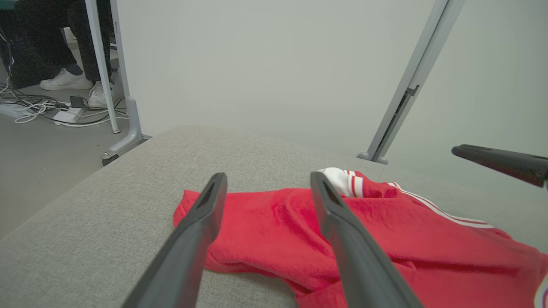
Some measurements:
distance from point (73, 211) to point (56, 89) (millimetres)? 1789 millimetres
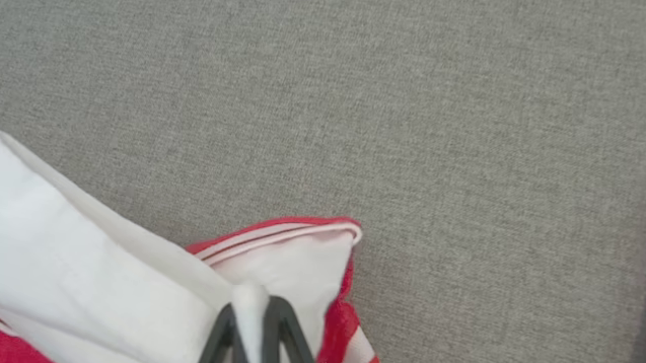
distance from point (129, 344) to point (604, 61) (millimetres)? 217 millimetres
